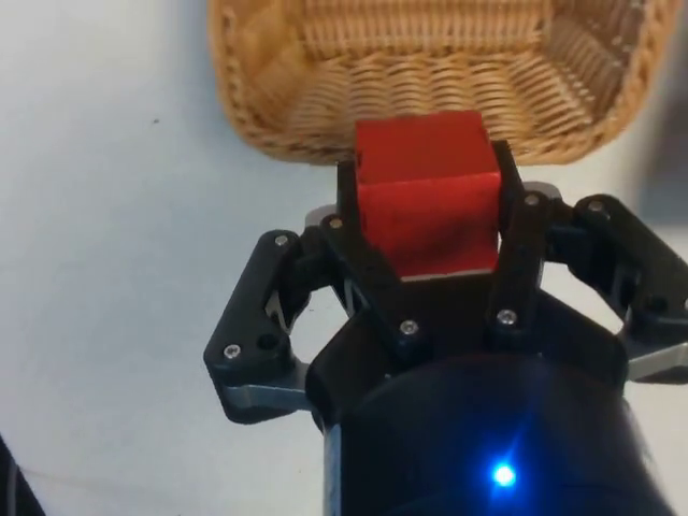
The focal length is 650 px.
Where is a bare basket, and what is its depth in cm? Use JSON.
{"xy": [555, 72], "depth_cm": 33.4}
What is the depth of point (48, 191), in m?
0.40
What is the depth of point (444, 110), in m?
0.34
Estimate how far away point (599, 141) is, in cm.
31.6
